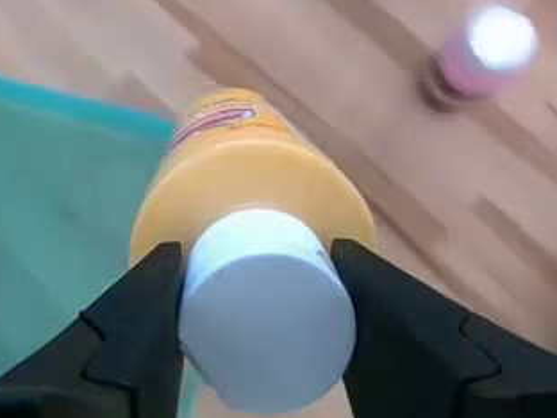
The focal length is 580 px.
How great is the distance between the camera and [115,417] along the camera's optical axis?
56mm

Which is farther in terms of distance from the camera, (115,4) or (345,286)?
(115,4)

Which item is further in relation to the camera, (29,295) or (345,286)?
(29,295)

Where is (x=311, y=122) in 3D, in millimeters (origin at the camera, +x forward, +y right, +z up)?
(349, 19, 52)

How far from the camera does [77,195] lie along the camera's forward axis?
35.2 cm

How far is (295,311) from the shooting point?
0.088 meters

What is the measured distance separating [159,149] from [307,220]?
0.837ft

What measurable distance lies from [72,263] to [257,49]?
174 millimetres

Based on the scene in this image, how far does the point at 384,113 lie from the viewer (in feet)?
1.141

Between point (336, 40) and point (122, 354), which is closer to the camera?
point (122, 354)

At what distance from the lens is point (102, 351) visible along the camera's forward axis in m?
0.065

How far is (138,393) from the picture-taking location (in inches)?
2.57

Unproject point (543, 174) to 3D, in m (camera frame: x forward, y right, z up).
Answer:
(0.344, 0.148, 0.020)

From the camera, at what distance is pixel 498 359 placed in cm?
6.7

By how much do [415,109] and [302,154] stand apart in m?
0.255

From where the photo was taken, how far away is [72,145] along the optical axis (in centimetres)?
35.3

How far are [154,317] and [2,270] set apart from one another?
0.320m

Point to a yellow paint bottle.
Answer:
(245, 195)
